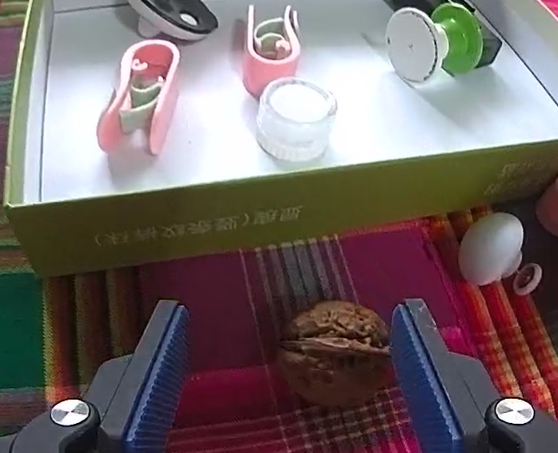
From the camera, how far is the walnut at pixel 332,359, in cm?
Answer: Close to 12.5 cm.
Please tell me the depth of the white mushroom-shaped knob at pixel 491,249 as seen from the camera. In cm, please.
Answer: It's roughly 15.1 cm from the lens.
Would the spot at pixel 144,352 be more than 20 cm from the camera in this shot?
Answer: no
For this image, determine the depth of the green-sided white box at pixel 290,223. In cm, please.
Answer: Somewhere near 15.5 cm.
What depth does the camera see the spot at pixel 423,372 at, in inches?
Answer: Depth: 3.8 in.
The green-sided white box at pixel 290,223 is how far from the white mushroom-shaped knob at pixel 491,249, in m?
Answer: roughly 0.063 m
